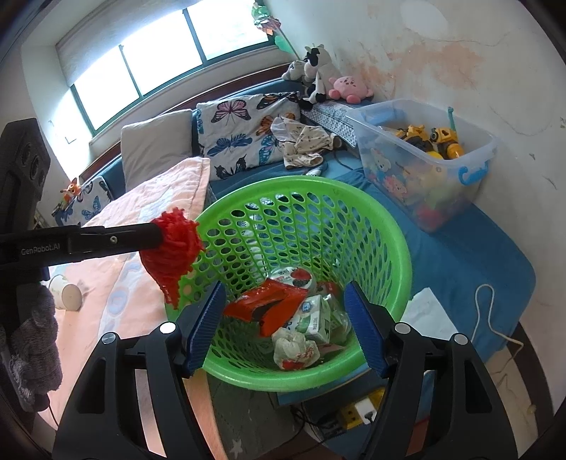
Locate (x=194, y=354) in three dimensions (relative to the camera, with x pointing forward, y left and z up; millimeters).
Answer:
(69, 35, -49)

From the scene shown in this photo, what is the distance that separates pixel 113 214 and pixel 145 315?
0.444 metres

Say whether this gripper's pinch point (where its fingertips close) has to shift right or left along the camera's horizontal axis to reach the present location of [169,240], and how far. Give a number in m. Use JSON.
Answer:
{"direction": "left", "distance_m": 0.082}

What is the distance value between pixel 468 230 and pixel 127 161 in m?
1.636

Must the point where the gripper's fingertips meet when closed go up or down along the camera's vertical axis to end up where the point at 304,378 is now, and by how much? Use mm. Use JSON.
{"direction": "down", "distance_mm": 78}

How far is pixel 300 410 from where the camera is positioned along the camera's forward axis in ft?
1.049

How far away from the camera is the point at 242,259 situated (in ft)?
1.139

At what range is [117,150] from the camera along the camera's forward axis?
1286 mm

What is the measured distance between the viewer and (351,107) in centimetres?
83.4

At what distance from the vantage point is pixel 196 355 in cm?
7.1

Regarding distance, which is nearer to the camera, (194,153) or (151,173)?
(151,173)

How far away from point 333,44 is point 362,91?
15.04 inches

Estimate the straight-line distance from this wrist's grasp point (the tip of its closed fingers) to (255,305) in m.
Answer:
0.172

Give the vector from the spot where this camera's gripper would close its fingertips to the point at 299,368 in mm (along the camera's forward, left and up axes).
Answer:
(92, -16, -131)

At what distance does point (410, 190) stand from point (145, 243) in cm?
59.4

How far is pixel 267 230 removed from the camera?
0.348 metres

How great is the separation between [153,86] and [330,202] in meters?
2.168

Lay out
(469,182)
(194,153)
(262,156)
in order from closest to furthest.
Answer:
(469,182) < (262,156) < (194,153)

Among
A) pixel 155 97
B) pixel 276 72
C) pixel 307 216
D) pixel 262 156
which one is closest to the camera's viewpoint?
pixel 307 216

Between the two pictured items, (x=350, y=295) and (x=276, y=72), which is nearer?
(x=350, y=295)

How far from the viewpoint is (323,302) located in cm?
29.5

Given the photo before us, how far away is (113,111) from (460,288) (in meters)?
2.700

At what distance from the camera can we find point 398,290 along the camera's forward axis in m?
0.172

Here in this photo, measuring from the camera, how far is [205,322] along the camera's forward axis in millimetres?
87

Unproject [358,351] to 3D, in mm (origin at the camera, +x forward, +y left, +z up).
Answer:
(142, -57, -96)

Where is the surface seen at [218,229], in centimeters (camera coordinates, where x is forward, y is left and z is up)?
(30.1, 9.4, -0.2)

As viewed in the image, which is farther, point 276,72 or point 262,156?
point 276,72
